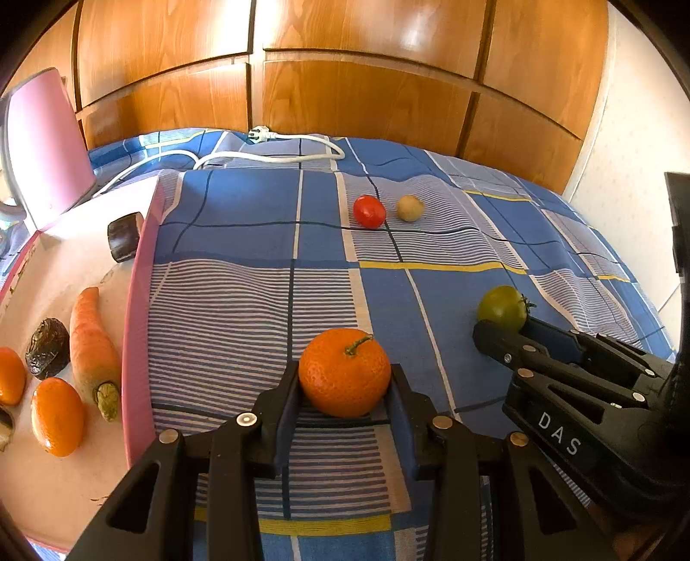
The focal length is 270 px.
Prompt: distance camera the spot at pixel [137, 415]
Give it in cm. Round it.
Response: It's 7 cm away.

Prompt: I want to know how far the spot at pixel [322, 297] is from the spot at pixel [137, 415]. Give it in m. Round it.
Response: Just about 0.12 m.

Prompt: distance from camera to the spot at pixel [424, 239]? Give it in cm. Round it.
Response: Depth: 21 cm.

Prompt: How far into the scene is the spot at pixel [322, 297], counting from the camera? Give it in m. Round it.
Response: About 0.16 m.

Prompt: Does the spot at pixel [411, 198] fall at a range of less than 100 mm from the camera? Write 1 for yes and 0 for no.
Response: 0

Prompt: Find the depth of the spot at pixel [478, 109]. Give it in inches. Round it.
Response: Its depth is about 14 in.

